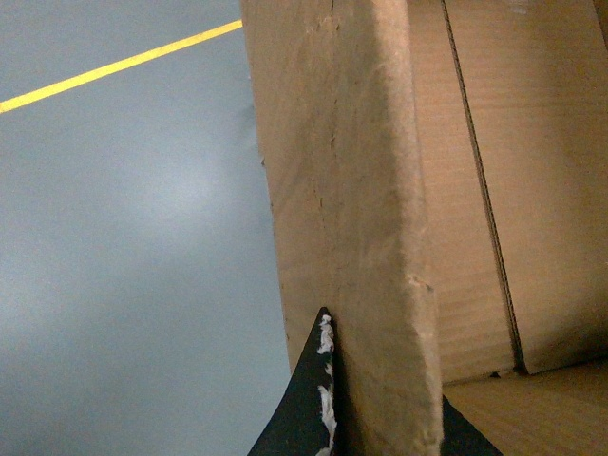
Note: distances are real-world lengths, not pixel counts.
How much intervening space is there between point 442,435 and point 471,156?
0.28 m

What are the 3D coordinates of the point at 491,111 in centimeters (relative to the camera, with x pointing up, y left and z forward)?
(10.6, -15.1, 32.6)

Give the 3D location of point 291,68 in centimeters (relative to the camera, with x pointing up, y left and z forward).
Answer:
(4.6, 0.6, 10.6)

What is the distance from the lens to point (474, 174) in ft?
0.96

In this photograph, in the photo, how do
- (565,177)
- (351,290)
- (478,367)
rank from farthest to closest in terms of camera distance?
1. (565,177)
2. (478,367)
3. (351,290)

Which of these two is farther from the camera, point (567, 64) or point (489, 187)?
point (567, 64)

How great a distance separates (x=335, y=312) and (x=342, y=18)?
0.06m

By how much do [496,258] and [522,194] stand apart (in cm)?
7.3

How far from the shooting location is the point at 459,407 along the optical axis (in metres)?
0.20

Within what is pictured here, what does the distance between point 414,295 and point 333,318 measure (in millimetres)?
38

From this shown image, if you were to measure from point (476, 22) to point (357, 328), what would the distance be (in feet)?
1.33

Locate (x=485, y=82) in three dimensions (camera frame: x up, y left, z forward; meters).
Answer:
(0.135, -0.151, 0.335)

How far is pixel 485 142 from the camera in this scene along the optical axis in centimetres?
30.9

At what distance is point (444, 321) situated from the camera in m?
0.25

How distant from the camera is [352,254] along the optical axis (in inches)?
2.84

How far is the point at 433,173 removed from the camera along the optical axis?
0.932 feet

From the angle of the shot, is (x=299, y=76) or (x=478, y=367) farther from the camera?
(x=478, y=367)

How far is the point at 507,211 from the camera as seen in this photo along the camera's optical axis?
0.970 feet

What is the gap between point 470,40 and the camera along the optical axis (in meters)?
0.35

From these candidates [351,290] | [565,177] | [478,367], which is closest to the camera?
[351,290]

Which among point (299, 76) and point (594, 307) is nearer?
point (299, 76)

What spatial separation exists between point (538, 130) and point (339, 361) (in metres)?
0.36

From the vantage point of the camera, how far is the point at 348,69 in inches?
2.51
